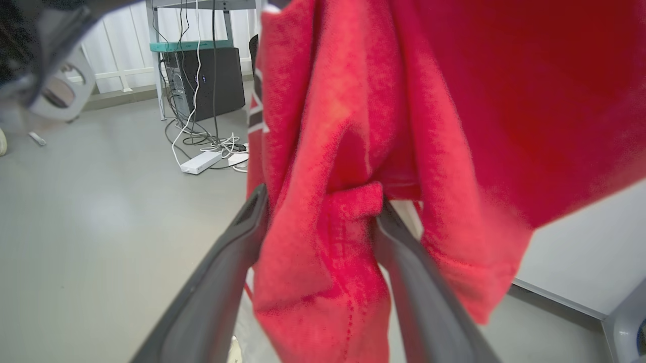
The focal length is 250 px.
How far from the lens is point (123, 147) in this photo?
1.408m

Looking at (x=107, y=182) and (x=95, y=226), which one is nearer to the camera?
(x=95, y=226)

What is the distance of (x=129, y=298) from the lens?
0.622 metres

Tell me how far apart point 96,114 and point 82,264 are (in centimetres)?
183.7

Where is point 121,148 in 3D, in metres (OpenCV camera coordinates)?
(-1.148, -0.183, 1.397)

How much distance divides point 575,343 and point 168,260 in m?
1.085

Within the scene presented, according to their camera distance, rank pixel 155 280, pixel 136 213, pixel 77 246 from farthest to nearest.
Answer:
1. pixel 136 213
2. pixel 77 246
3. pixel 155 280

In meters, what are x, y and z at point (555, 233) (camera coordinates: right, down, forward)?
(0.504, 0.115, 0.510)

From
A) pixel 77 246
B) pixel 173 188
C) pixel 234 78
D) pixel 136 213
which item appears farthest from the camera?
pixel 234 78

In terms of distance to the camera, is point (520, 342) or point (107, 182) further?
point (107, 182)

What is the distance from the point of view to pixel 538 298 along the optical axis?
643 mm

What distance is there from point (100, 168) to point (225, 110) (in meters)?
1.014

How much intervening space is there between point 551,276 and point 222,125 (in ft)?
6.043

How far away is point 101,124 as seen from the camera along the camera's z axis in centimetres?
174.2

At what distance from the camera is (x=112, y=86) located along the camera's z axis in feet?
6.767

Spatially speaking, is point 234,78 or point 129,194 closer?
point 129,194

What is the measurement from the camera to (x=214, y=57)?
1662 mm

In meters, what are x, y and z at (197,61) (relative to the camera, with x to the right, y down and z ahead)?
(-0.783, -0.750, 1.543)

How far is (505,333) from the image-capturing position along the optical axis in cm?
56.5

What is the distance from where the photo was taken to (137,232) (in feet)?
2.725

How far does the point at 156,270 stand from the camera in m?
0.699

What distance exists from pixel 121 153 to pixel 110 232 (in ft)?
2.363

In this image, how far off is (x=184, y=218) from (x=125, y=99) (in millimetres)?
1986
